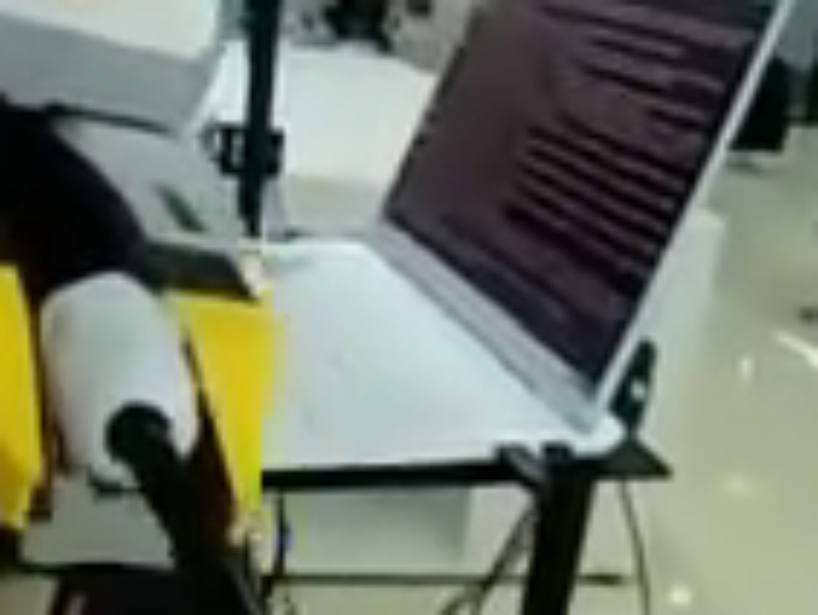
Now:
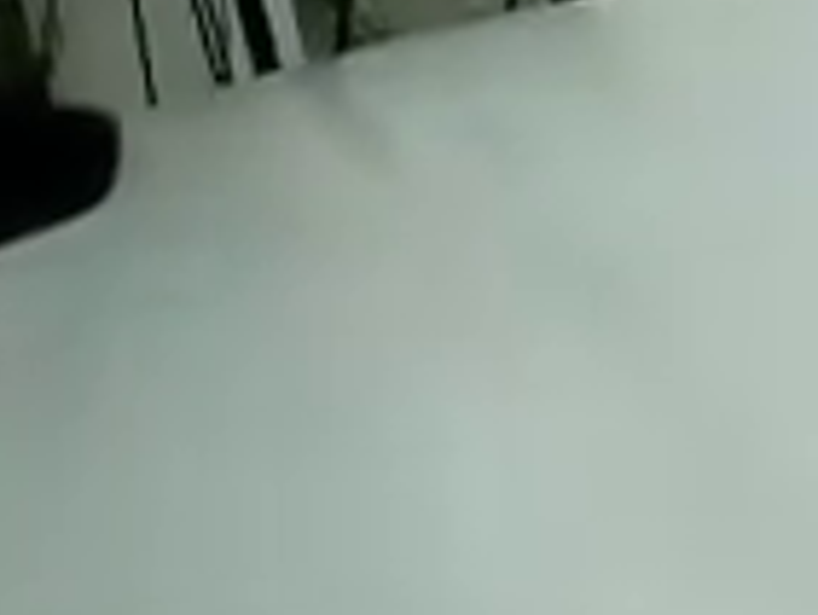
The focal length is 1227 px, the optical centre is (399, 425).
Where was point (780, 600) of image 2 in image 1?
out of view
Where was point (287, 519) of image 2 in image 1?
out of view
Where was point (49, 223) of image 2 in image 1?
out of view
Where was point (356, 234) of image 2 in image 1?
out of view
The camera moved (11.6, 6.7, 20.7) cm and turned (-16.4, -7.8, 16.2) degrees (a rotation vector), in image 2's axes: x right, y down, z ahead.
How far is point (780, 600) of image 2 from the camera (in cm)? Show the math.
Same point in image 1: out of view, so can't triangulate
Depth ≈ 21.9 cm
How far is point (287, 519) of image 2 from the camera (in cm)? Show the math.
Same point in image 1: out of view, so can't triangulate
Depth ≈ 25.9 cm
